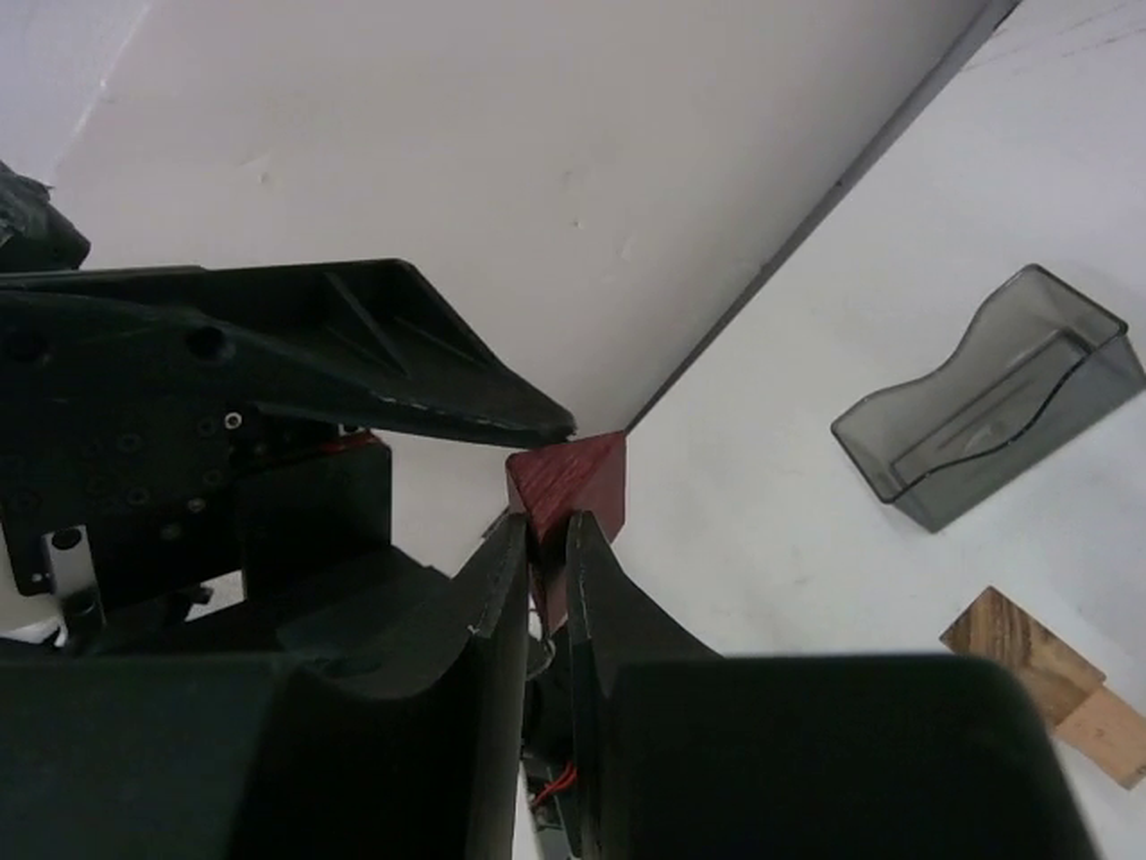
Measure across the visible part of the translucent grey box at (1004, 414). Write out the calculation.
Real size ≈ 8.5 cm
Opposite edges: (956, 350), (1038, 459)
Apparent size = √((1038 − 956)² + (459 − 350)²) = 136 px
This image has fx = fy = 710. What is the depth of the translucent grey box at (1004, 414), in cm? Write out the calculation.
Distance from the camera = focal length × real size ÷ apparent size = 710 × 8.5 ÷ 136 = 44.4 cm
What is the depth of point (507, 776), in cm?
7.7
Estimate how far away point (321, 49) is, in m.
0.563
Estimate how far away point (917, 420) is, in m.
0.495
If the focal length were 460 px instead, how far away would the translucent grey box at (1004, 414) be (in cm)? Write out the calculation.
Distance from the camera = focal length × real size ÷ apparent size = 460 × 8.5 ÷ 136 = 28.8 cm
